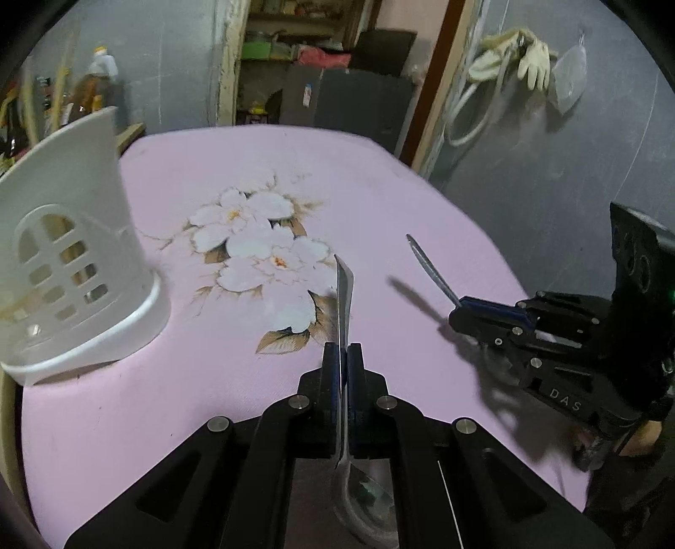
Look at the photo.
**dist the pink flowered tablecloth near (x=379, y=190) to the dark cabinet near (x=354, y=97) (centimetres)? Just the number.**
91.4

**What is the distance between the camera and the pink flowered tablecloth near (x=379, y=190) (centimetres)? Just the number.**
30.3

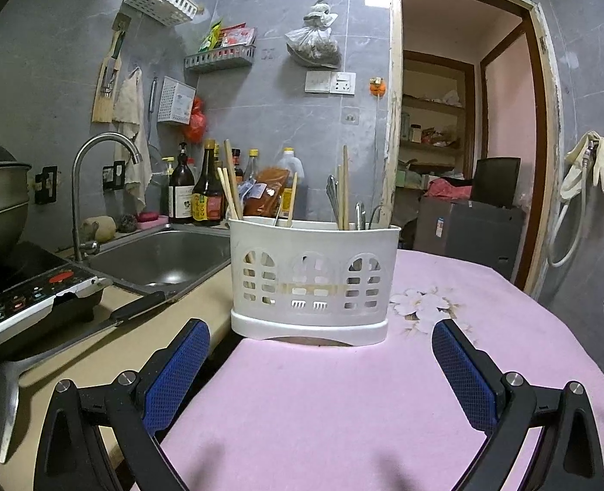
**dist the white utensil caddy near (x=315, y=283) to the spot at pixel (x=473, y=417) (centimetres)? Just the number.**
20.4

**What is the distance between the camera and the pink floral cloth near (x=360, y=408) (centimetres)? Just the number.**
18.3

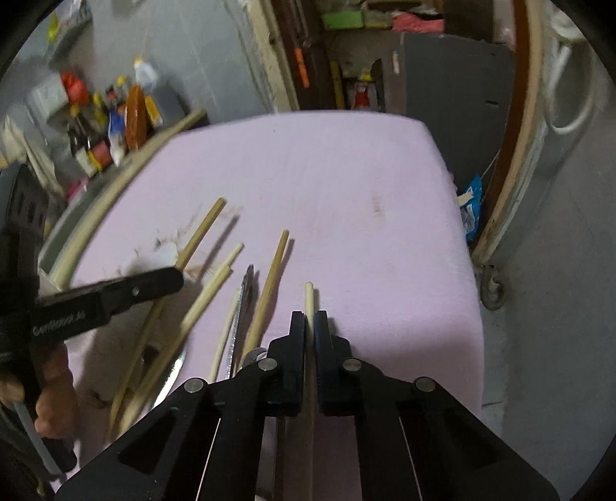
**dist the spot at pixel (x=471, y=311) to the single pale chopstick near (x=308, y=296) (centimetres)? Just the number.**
10.0

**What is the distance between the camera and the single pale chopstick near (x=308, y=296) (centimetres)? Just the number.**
13.6

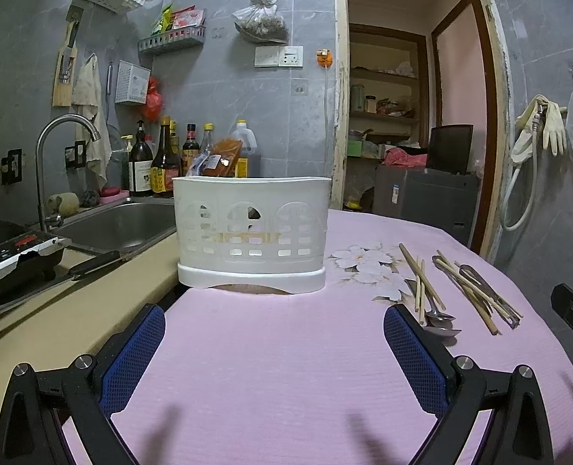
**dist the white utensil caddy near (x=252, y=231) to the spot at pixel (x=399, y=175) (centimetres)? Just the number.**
118.0

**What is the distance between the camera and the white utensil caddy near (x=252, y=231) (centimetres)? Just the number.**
27.4

